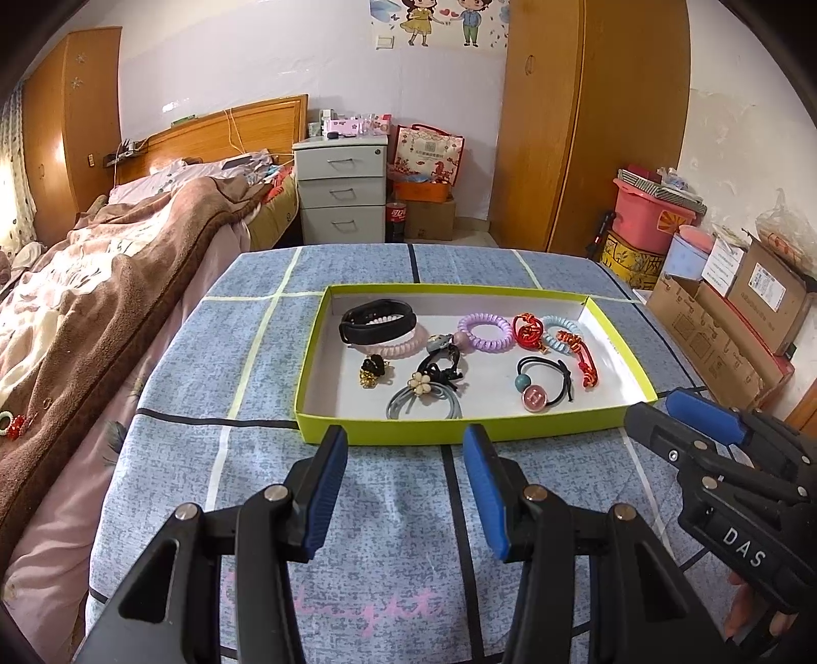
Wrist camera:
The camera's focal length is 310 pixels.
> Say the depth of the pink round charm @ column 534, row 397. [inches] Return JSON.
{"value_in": 8.7}
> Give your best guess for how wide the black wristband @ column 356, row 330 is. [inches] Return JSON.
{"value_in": 2.7}
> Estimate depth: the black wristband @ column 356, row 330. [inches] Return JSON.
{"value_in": 9.8}
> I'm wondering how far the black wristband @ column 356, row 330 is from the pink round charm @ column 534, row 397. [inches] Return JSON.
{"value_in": 5.9}
